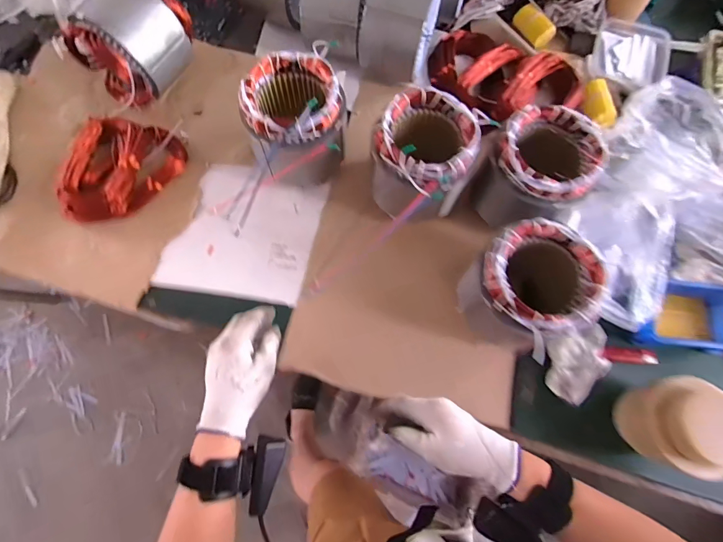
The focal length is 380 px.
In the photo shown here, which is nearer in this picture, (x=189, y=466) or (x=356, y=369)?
(x=189, y=466)

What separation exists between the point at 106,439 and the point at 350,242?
1223 mm

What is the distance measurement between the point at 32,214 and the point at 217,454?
58.3 cm

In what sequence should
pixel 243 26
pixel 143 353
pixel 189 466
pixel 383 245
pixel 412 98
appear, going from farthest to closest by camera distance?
pixel 143 353 → pixel 243 26 → pixel 383 245 → pixel 412 98 → pixel 189 466

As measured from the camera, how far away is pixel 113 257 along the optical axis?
637 mm

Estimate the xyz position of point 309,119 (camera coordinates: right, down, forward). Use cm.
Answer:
(-7.0, -20.5, 51.3)

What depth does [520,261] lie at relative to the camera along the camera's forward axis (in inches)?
24.04

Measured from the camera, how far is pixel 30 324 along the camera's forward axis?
1389mm

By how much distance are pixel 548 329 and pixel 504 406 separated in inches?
7.19

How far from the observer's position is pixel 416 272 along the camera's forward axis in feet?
2.041

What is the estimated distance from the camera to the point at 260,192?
0.665 meters

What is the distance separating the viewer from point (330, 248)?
62.0cm

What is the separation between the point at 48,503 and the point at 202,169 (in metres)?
1.360

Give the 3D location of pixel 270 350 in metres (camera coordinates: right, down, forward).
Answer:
(-0.099, 0.087, 0.411)

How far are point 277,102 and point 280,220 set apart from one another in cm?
18.6

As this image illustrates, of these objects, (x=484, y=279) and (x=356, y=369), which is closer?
(x=484, y=279)

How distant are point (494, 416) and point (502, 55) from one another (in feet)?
2.092

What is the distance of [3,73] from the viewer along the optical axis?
0.732 meters

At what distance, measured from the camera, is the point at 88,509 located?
1.265m

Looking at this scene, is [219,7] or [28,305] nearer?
[219,7]

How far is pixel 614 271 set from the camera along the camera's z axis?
0.635m

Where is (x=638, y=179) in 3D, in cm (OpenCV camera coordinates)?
(47.6, -15.6, 65.0)

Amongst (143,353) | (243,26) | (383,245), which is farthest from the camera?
(143,353)
